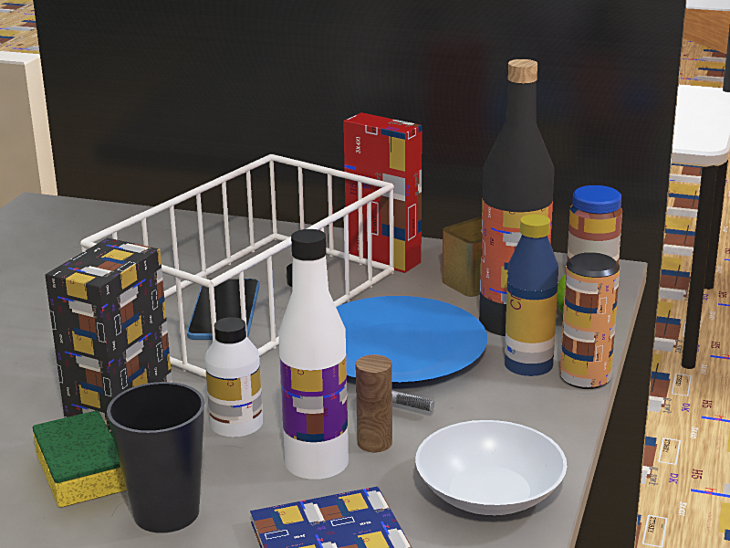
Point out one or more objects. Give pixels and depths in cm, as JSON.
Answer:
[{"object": "can", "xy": [589, 320], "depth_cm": 126.9}, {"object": "box", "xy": [108, 324], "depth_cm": 118.4}]

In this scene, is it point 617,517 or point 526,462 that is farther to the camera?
point 617,517

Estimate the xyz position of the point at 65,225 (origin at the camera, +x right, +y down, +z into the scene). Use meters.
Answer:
(-0.405, -0.066, 1.717)

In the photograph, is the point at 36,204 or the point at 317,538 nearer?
the point at 317,538

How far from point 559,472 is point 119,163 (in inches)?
39.04

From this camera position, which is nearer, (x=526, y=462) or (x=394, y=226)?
(x=526, y=462)

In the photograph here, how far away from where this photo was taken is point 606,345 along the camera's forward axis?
50.63 inches

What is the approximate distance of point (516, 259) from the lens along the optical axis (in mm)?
1293

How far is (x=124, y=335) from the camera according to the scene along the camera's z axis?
1211 mm

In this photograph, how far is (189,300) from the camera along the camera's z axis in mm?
1504

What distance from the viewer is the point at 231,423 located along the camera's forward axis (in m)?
1.23

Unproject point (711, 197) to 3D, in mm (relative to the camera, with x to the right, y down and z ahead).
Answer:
(651, -143, 2390)

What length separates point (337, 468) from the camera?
117.3cm

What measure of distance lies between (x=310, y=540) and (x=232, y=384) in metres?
0.20

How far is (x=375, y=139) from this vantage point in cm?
151.5

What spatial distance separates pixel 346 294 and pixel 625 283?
1.108ft

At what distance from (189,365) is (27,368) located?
0.18m

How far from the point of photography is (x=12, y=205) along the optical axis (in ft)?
5.84
